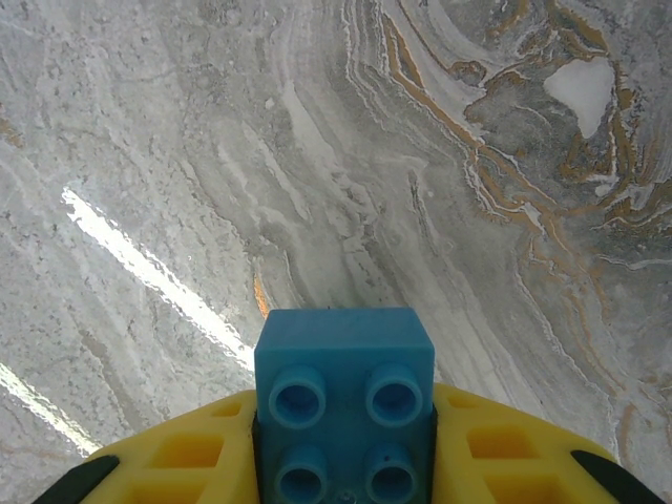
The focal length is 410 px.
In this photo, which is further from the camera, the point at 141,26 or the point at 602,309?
the point at 602,309

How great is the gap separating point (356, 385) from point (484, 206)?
7.5cm

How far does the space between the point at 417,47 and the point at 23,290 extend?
13.9 centimetres

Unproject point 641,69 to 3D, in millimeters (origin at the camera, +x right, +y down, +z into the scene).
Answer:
(86, -52, 115)

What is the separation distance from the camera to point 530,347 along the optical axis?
0.438 ft

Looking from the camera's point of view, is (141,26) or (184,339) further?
(184,339)

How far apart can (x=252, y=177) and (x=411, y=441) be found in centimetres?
8.2

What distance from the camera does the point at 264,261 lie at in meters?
0.126

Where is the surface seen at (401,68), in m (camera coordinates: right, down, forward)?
(0.018, -0.051, 0.114)

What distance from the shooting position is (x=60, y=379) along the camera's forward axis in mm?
134

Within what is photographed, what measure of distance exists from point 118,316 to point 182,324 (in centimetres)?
2.0

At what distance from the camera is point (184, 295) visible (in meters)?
0.128

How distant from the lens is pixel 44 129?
0.381 ft

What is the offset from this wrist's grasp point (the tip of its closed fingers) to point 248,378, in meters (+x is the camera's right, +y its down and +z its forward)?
(-0.030, 0.006, 0.041)

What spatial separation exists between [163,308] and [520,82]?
0.126 metres

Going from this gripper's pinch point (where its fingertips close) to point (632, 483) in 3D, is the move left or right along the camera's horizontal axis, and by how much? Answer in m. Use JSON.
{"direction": "right", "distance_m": 0.038}

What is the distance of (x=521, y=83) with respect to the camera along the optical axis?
0.115 metres

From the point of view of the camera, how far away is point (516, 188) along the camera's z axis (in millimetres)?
122

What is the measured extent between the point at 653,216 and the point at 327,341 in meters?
0.115

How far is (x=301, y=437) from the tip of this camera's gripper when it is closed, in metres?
0.020

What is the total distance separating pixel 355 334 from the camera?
0.076 meters

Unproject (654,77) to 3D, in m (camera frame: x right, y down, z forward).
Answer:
(0.090, -0.050, 0.116)

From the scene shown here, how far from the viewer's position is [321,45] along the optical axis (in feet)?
0.369

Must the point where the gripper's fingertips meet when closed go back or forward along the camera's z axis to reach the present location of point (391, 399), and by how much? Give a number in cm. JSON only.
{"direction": "back", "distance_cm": 2.1}
